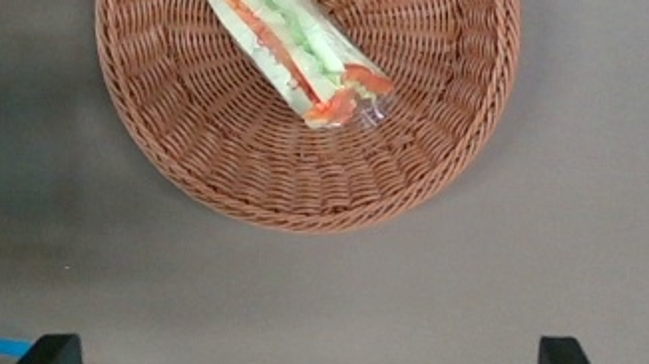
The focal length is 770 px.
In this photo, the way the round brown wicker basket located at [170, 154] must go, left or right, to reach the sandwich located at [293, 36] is right.
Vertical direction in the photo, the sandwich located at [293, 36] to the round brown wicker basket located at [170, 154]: down.
